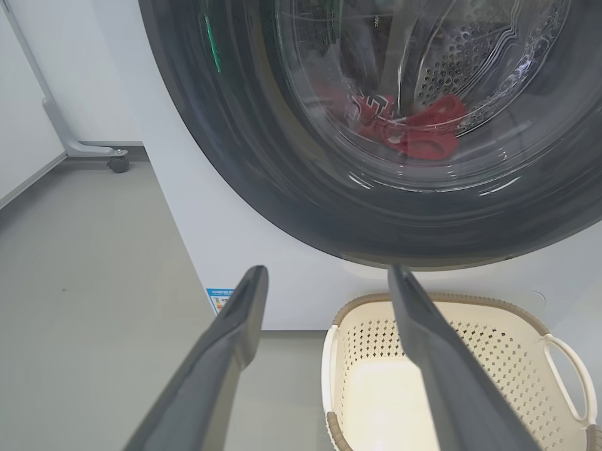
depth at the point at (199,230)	36.5cm
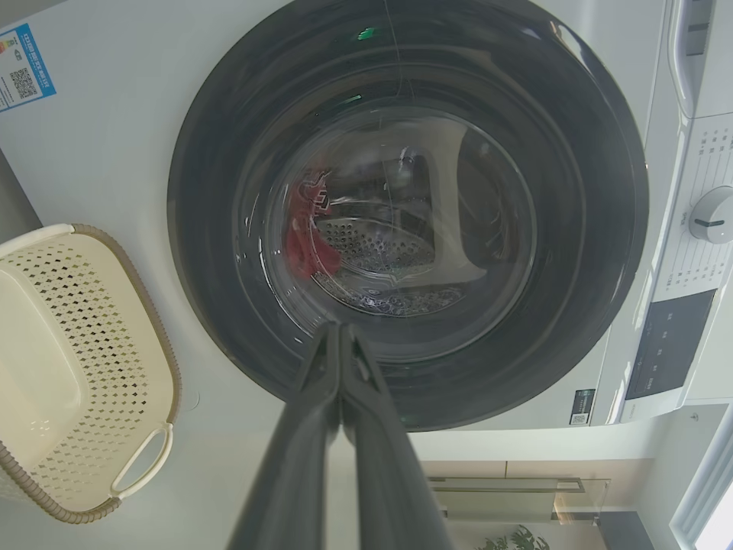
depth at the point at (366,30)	24.3cm
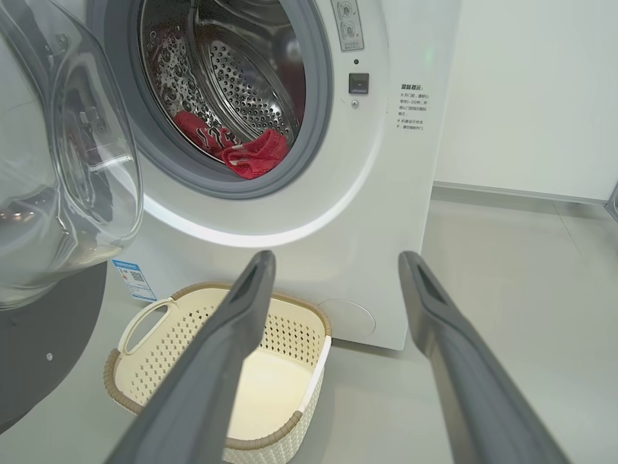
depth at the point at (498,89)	76.8cm
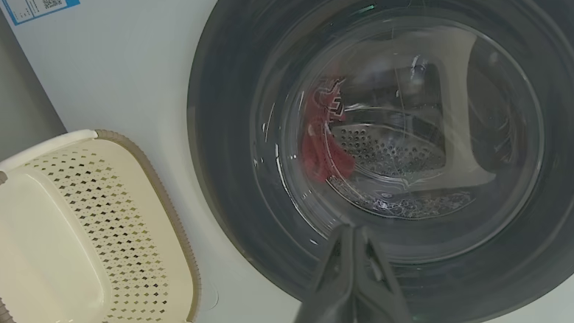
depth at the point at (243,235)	37.9cm
